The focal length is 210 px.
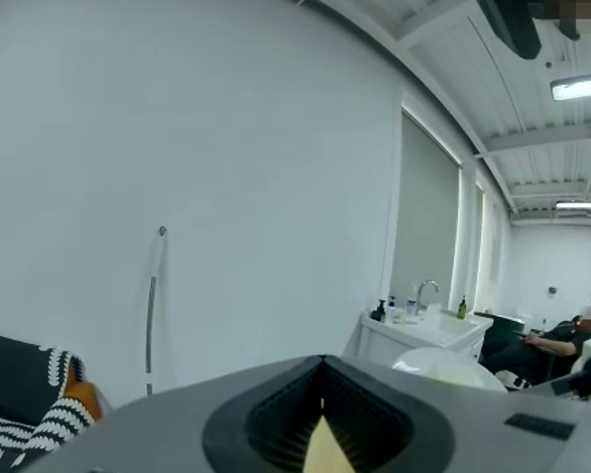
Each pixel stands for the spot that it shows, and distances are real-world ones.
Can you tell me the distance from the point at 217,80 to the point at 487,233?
411.7 cm

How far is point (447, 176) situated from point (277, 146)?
2.12m

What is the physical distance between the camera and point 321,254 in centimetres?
98.9

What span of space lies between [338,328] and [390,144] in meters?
1.21

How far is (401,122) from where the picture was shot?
1.33 m

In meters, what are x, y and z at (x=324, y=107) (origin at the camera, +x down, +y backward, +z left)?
(-0.695, -1.024, -0.137)

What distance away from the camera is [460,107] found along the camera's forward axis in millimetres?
1702

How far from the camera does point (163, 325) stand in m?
0.68

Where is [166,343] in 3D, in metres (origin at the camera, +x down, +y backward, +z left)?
(0.388, -0.672, 0.499)

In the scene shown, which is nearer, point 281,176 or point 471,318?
point 281,176

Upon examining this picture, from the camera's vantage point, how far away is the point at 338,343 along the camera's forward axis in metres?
1.02

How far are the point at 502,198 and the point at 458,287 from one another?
9.082 ft

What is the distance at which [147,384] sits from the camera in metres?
0.54

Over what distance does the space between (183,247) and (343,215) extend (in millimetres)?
750

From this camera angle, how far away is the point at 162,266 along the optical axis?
2.271 feet

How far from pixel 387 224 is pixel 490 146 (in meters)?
2.40

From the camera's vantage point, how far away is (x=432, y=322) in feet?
3.73

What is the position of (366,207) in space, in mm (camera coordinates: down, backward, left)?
(-170, -1133, -401)

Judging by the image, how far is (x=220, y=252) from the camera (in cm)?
78.7

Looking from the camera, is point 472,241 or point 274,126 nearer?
point 274,126

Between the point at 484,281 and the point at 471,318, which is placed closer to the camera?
the point at 471,318

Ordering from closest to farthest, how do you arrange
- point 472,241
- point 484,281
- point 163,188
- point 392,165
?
point 163,188
point 392,165
point 472,241
point 484,281

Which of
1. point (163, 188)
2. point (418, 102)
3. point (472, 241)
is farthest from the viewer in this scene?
point (472, 241)
